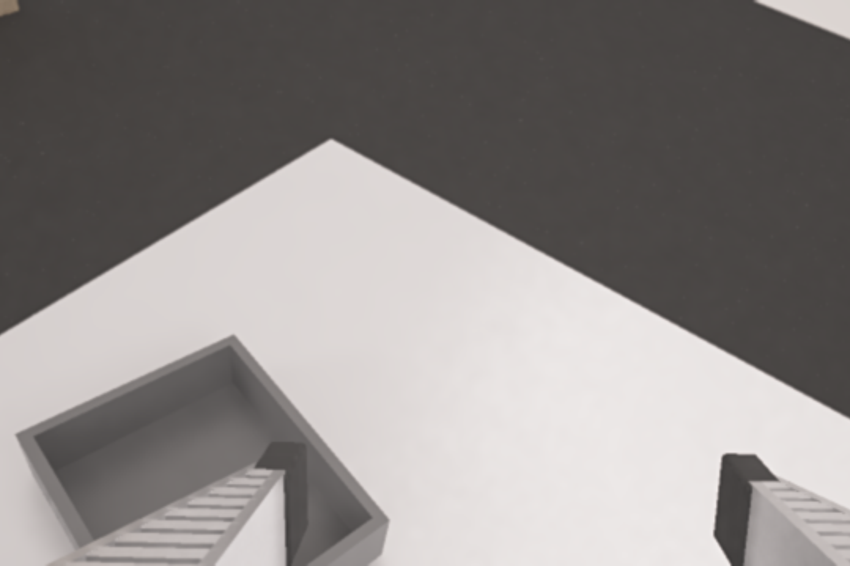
Operator: Check whether the tray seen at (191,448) sits less than 800mm away from the jaw tips. (Y/N)
Robot: Y.
Operator: the move, not forward, that aims the claw at point (709,491) in mm? Digits only. Positive means left and up.
Robot: -160, -175
Operator: What left-right shift would put the TCP in line with point (367,385) in mm? Digits only. Use signs: + is left.
Robot: 86
Operator: How far ahead, along the approach direction, is point (282,343) from the gripper fingers in mm? Digits only.
Robot: 370
Operator: What distance is point (367,385) from the camera at in mm? Digits only.
Robot: 517
Operator: fingertips to point (709,491), forward component along the approach axis only in mm? Digits only.
Robot: 329
